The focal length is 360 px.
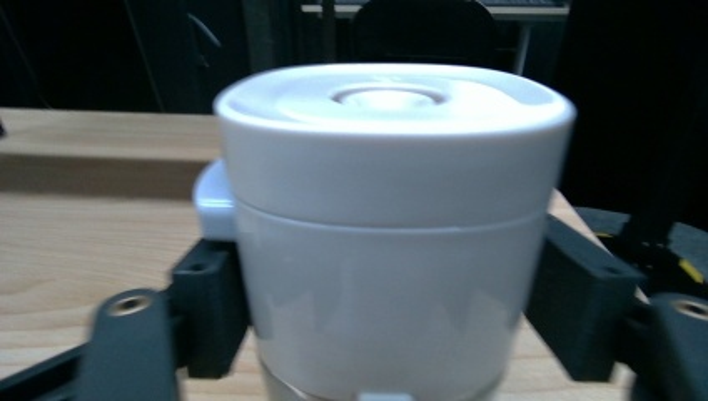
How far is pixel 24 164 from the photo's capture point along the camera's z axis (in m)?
0.421

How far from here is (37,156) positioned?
44.2cm

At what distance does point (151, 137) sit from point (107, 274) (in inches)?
12.35

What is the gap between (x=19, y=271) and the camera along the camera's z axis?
0.253 metres

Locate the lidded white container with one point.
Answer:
(393, 243)

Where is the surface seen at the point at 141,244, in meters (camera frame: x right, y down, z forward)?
(-0.165, 0.035, 0.281)

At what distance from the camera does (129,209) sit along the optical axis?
329 mm

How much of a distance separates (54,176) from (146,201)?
5.42 inches

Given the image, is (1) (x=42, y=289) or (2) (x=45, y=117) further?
(2) (x=45, y=117)

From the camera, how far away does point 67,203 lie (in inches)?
13.35

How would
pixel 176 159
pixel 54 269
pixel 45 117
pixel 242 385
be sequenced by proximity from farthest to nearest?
pixel 45 117 > pixel 176 159 > pixel 54 269 > pixel 242 385

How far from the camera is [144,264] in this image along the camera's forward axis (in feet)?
0.851

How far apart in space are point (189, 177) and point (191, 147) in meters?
0.100

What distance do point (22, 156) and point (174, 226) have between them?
0.298 m

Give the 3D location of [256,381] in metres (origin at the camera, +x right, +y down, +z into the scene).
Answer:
(-0.048, 0.091, 0.180)

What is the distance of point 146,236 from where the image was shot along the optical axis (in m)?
0.292

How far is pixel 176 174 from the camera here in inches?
15.69

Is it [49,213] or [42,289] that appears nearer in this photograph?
[42,289]
